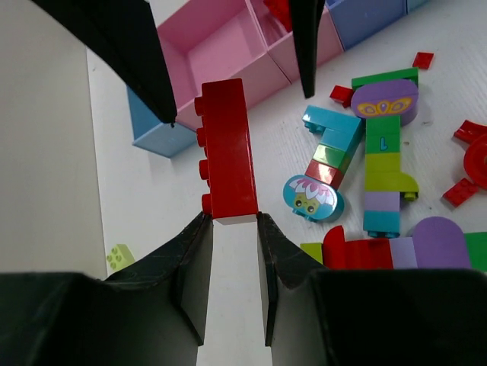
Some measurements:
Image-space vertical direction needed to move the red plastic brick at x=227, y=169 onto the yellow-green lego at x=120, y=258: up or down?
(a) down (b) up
a

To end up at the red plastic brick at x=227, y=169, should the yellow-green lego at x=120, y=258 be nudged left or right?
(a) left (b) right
b

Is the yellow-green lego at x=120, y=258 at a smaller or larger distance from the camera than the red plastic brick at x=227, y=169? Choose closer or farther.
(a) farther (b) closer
a

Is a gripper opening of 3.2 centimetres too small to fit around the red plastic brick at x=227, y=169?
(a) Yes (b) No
b

